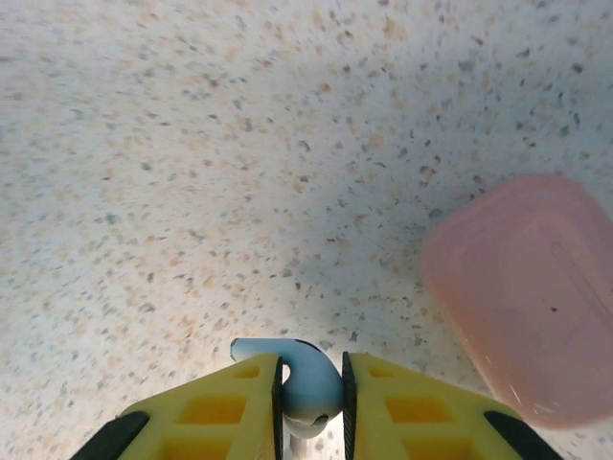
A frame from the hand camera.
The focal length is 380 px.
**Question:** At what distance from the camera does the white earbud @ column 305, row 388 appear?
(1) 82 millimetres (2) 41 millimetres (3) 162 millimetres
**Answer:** (1)

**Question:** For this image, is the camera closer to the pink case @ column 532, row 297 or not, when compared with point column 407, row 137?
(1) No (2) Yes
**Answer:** (2)

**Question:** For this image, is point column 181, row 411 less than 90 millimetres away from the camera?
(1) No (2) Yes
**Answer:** (2)

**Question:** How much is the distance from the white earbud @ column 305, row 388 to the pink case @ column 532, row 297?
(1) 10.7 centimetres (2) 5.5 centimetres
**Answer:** (2)

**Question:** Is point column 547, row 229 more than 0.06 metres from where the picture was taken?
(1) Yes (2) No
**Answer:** (1)

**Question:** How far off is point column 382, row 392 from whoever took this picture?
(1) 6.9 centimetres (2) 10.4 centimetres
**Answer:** (1)

